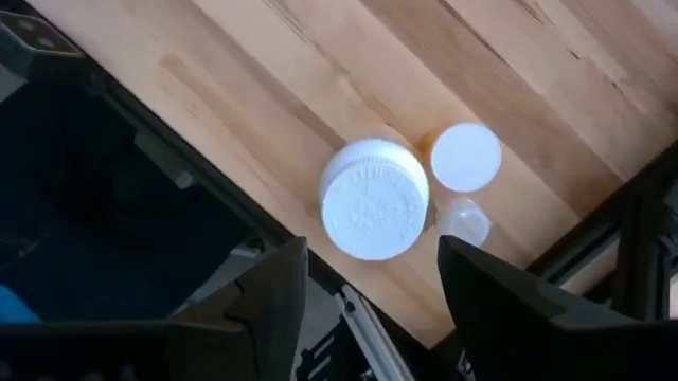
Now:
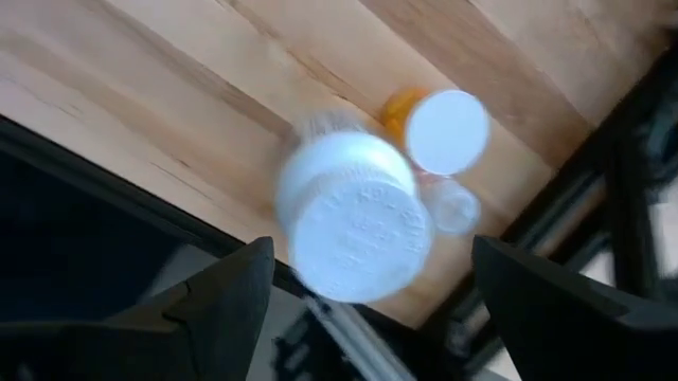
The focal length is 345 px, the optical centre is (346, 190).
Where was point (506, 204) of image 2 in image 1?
[528, 240]
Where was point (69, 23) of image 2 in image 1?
[205, 50]
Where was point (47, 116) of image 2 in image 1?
[174, 111]
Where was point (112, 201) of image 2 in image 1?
[201, 180]
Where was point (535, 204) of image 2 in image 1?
[557, 247]
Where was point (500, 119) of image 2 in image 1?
[526, 161]
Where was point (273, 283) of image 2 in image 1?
[309, 278]
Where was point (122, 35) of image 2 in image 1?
[237, 60]
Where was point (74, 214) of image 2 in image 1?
[173, 186]
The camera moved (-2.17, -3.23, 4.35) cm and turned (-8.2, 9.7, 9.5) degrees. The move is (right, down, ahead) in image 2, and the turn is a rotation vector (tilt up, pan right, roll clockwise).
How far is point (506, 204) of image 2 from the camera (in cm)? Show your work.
In image 1: (528, 240)
Lens distortion: small
Corrected for the turn = (528, 240) rotated by (8.2, -9.7, -9.5) degrees = (460, 165)
Shift in x = 460 - 506 = -46 px
Pixels from centre = 460 - 346 = 114 px
Depth = (focal length × move right - pixels from centre × move ahead) / shift = (345 × (-2.17) - 114 × 4.35) / (-46) = (-748.65 - 495.9) / (-46) = -1244.55 / (-46) = 27.1 cm
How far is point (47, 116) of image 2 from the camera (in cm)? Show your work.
In image 1: (174, 111)
Lens distortion: small
Corrected for the turn = (174, 111) rotated by (8.2, -9.7, -9.5) degrees = (67, 85)
Shift in y = 85 - 116 = -31 px
Pixels from centre = 85 - 190 = -105 px
Depth = (focal length × move down - pixels from centre × move ahead) / shift = (345 × (-3.23) - (-105) × 4.35) / (-31) = (-1114.35 - (-456.75)) / (-31) = -657.6 / (-31) = 21.2 cm
